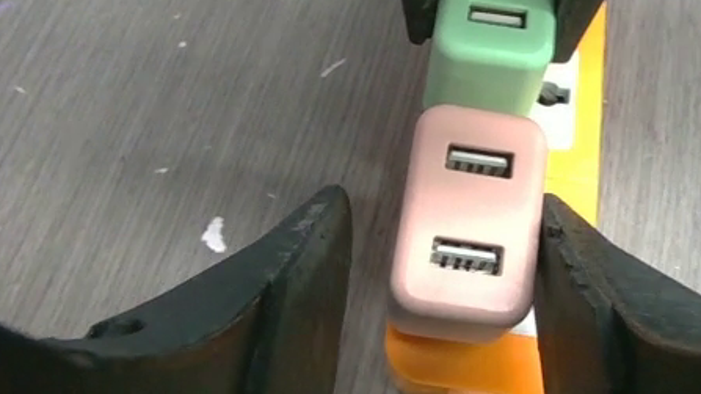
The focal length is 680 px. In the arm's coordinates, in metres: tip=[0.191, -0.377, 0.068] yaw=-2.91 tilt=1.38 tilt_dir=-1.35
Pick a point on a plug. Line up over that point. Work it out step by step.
Plug: pixel (471, 218)
Spot straight below the gripper: (438, 206)
Gap right in the picture: about 0.005 m
Gap up in the picture: about -0.013 m
Picture right, in the arm's axes = (cos(yaw), sin(yaw)) = (cos(-2.91), sin(-2.91)) = (-0.973, -0.230)
Picture up, in the arm's axes = (-sin(yaw), cos(yaw)) = (0.230, -0.973)
Move = gap right * picture right + gap up * picture up = 0.005 * (-0.973, -0.230) + (-0.013) * (0.230, -0.973) = (-0.008, 0.011) m
New position = tip + move = (0.191, -0.377) + (-0.008, 0.011) = (0.183, -0.366) m
Distance to move = sqrt((-0.008)^2 + 0.011^2) = 0.014 m
Lined up to begin with (within 0.02 m)? 0.014 < 0.02, so yes
